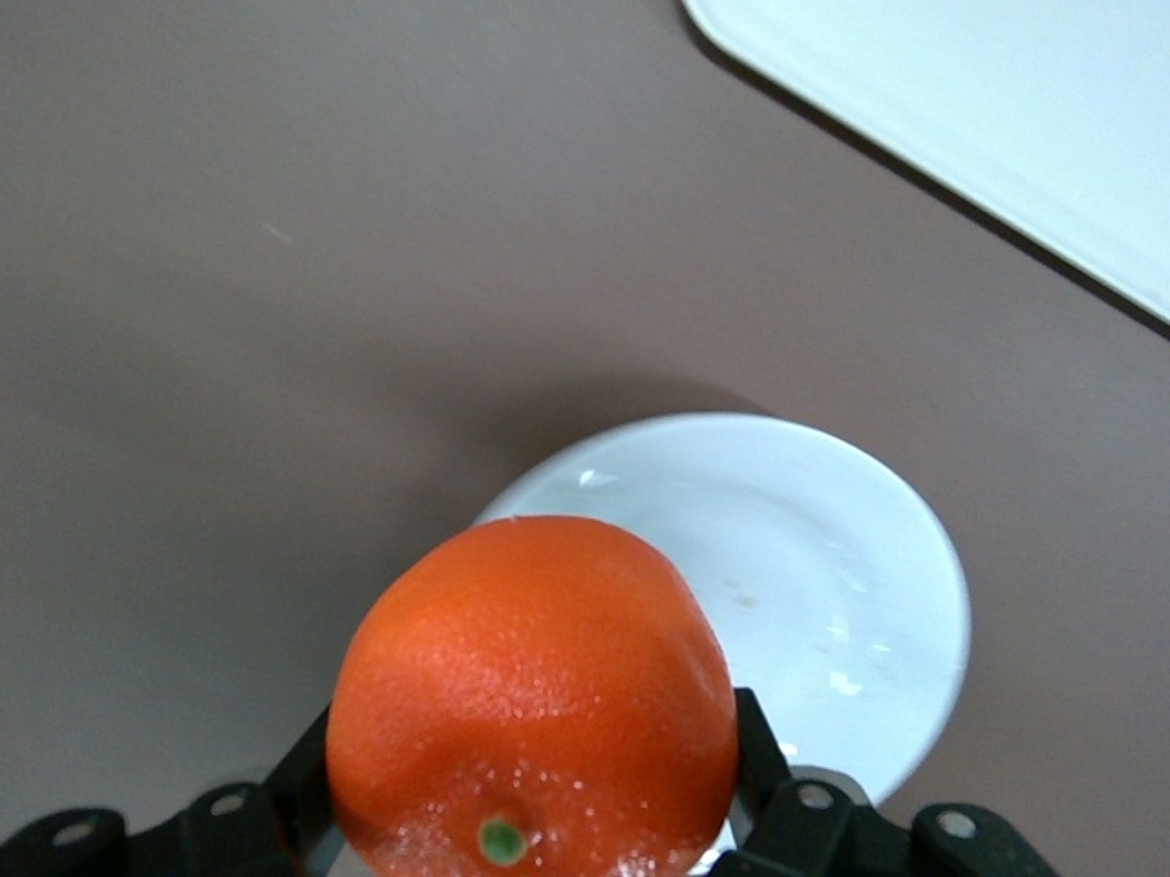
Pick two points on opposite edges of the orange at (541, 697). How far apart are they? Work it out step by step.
Real size ≈ 7.2 cm
Edge pixels: (335, 697), (732, 697)
Size in the image = 732 − 335 = 397 px
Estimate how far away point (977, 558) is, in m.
0.33
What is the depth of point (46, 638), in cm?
31.0
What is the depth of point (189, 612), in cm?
31.0
